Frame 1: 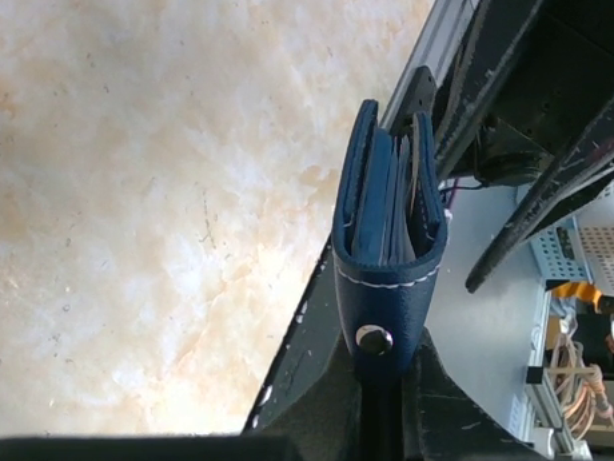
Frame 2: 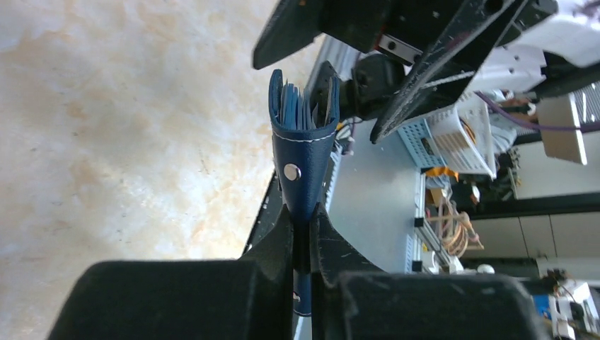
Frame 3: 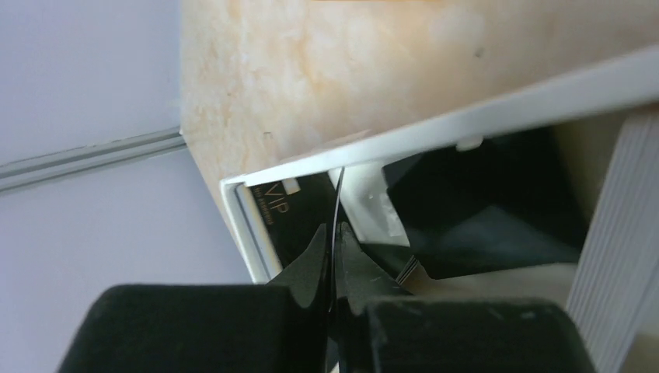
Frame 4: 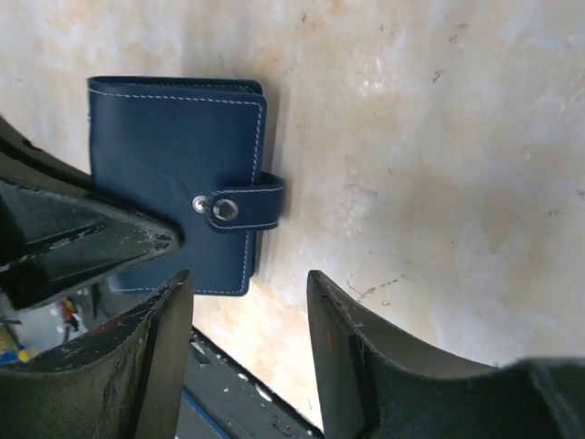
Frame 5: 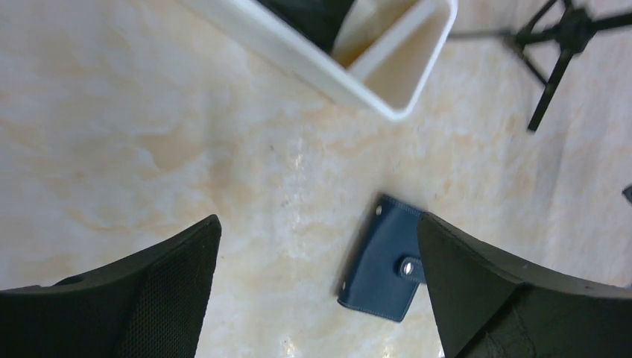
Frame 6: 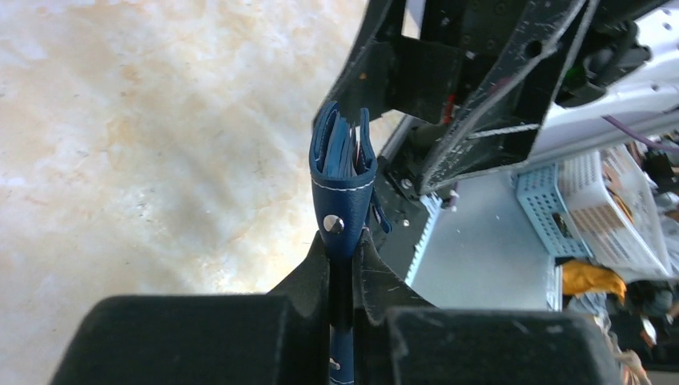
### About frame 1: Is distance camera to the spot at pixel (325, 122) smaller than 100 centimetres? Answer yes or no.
Yes.

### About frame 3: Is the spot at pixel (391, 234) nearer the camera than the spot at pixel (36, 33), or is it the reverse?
The spot at pixel (391, 234), I think.

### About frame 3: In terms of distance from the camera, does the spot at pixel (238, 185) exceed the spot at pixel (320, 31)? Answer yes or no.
Yes.

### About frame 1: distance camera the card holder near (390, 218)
Somewhere near 11.8 centimetres.

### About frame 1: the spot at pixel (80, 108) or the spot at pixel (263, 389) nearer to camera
It looks like the spot at pixel (80, 108) is nearer.

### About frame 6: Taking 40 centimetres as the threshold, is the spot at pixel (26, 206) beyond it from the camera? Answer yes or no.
No.

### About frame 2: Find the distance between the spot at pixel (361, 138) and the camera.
Approximately 65.5 centimetres.

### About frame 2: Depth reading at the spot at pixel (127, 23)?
28.2 centimetres or so.

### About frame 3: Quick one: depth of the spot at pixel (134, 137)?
Its depth is about 55.1 centimetres.

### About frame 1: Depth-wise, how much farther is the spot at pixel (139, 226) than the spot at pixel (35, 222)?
The spot at pixel (139, 226) is 4.2 centimetres farther back.

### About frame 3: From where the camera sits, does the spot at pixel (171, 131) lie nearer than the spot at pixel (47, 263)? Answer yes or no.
No.

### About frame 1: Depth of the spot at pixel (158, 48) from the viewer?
Depth: 32.2 centimetres.

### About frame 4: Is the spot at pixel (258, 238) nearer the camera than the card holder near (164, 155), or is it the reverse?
Looks like the card holder near (164, 155).

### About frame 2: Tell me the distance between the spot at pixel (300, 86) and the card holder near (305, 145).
Around 41.2 centimetres.

